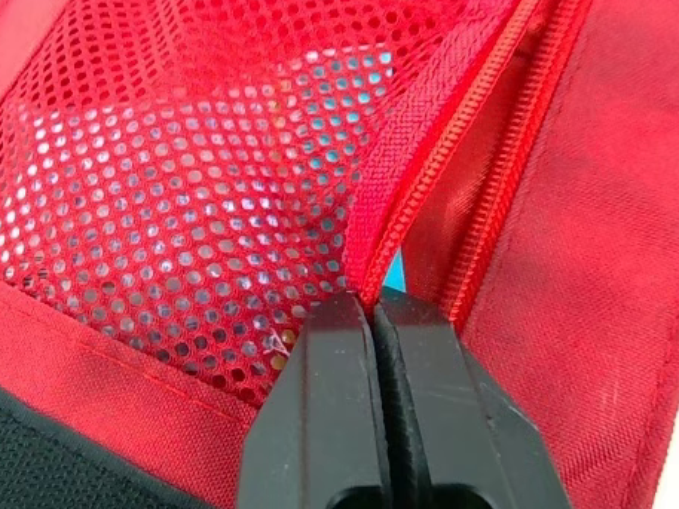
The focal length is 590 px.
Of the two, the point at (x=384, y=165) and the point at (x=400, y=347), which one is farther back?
The point at (x=384, y=165)
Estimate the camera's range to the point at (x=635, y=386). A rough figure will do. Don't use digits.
Ten centimetres
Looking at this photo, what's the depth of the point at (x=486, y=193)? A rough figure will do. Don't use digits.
Eleven centimetres
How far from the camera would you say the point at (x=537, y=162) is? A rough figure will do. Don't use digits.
Twelve centimetres
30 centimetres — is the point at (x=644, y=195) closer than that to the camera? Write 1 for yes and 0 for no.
1
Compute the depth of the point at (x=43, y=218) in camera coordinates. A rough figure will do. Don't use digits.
Twelve centimetres
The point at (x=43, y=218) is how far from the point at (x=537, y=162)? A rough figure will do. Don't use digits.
Ten centimetres
